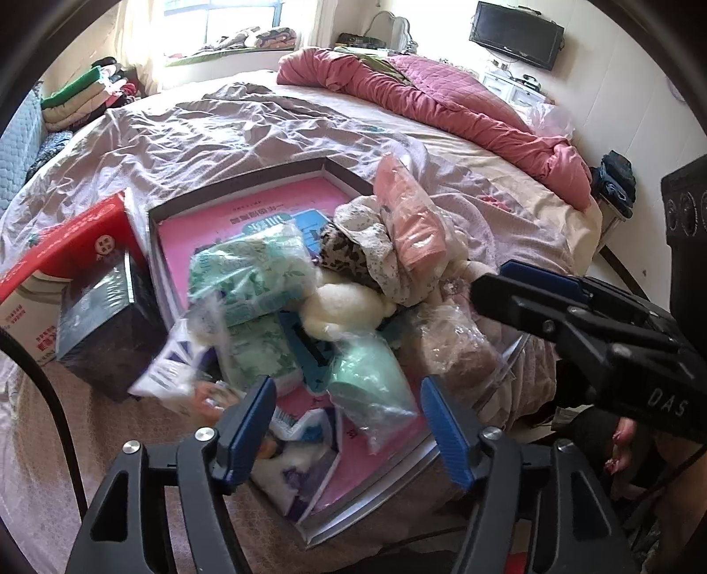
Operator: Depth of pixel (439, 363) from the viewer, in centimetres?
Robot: approx. 14.6 cm
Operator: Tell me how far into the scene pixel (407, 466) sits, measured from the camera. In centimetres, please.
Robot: approx. 12.8 cm
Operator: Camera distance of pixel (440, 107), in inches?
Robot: approx. 22.9 in
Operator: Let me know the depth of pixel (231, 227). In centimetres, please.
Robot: approx. 24.0 cm
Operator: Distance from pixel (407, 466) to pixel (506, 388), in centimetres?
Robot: approx. 13.0 cm
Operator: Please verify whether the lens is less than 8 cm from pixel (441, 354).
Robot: no
